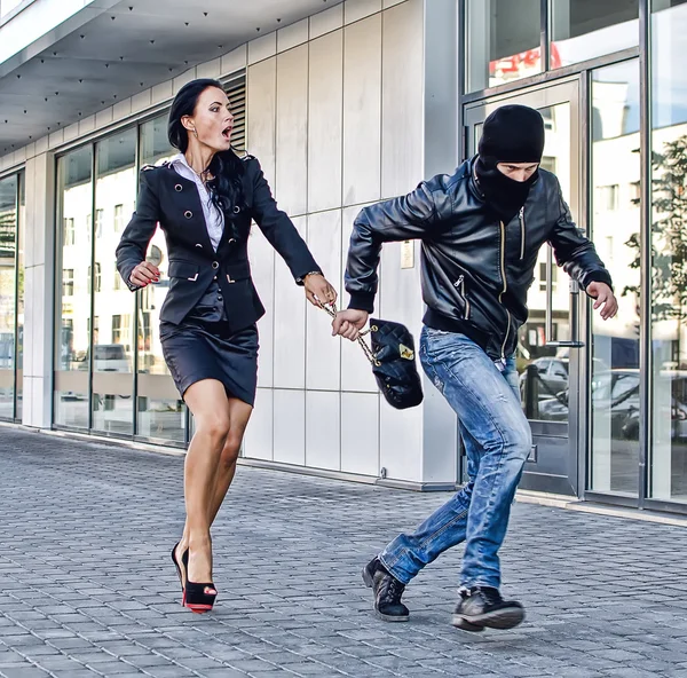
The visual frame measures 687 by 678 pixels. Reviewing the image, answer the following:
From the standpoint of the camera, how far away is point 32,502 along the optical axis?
934 cm

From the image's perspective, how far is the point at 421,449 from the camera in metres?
10.3

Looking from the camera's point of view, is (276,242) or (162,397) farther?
(162,397)

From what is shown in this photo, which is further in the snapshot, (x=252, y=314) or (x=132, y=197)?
(x=132, y=197)

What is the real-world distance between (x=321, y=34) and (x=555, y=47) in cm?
291

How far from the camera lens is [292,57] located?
1218 cm

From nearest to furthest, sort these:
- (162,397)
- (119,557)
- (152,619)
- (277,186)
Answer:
(152,619) < (119,557) < (277,186) < (162,397)

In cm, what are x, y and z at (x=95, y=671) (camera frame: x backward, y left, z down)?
(-409, 77, 103)

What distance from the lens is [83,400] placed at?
17.9 metres

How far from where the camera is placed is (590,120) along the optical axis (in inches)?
356

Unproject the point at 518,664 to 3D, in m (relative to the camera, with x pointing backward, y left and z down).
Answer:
(-4.21, -0.56, 1.04)

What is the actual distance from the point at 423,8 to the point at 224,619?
6502mm

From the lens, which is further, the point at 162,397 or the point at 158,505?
the point at 162,397

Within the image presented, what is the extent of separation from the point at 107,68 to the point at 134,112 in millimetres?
1578

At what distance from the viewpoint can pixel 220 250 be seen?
206 inches

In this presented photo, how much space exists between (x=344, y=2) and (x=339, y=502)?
4480 mm

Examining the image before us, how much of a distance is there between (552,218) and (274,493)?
5.73 m

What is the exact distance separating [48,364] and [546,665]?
15491mm

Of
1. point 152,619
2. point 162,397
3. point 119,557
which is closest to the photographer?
point 152,619

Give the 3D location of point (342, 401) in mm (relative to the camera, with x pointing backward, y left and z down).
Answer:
(-11383, 5, 537)

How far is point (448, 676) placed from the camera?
4.04 meters

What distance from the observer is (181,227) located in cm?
517

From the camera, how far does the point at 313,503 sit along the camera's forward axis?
9.39m
